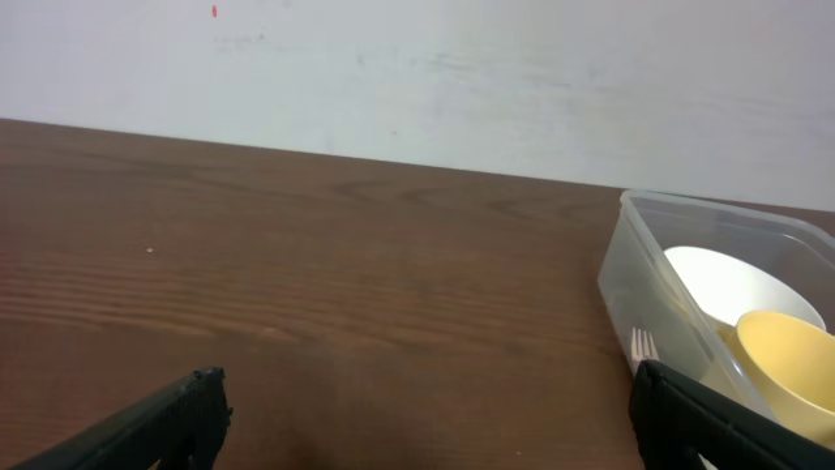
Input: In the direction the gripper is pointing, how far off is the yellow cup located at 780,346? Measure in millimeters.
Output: 137 millimeters
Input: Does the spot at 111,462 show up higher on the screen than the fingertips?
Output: no
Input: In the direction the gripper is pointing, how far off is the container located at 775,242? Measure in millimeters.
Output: 281 millimeters
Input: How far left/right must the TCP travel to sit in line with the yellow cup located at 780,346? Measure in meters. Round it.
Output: right 0.23 meters
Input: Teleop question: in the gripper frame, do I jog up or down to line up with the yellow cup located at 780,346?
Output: down
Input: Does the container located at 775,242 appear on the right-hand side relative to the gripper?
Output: yes
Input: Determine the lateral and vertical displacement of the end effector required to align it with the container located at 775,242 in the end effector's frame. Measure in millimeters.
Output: right 334 millimeters, down 106 millimeters
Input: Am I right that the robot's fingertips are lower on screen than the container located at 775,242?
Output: yes
